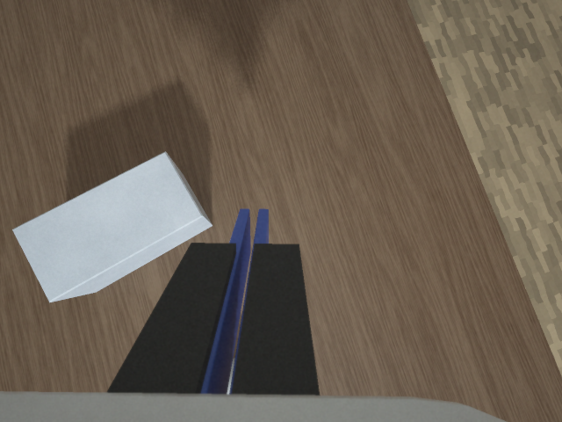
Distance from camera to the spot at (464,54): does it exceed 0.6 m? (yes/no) yes
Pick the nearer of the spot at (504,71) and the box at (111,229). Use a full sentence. Of the two, the spot at (504,71) and the box at (111,229), the one nearest the camera is the box at (111,229).
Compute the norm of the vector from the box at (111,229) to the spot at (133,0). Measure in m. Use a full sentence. Between the box at (111,229) and the spot at (133,0), the distance is 0.205 m.
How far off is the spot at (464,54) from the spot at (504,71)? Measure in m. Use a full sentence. The straight-line distance between the spot at (504,71) and the spot at (464,54) is 0.190 m.
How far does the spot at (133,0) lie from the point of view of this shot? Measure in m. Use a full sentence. The spot at (133,0) has a depth from the camera of 0.245 m.
